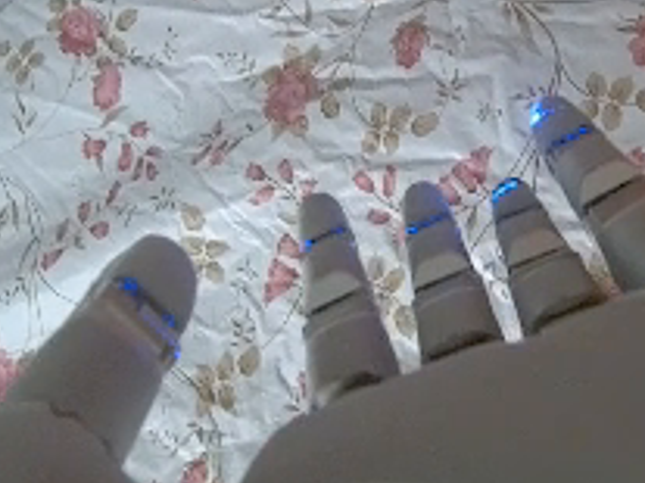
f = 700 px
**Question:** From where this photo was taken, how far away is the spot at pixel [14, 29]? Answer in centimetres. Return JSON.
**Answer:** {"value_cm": 76.4}

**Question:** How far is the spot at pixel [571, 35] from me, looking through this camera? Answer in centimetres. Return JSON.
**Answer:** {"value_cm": 53.3}

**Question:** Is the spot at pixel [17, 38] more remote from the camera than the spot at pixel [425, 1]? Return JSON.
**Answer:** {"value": true}

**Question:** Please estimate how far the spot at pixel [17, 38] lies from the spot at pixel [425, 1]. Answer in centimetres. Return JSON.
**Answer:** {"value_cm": 42.8}

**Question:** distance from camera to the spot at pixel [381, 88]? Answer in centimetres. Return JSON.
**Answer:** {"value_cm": 59.2}

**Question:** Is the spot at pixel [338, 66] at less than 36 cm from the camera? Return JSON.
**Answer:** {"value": false}

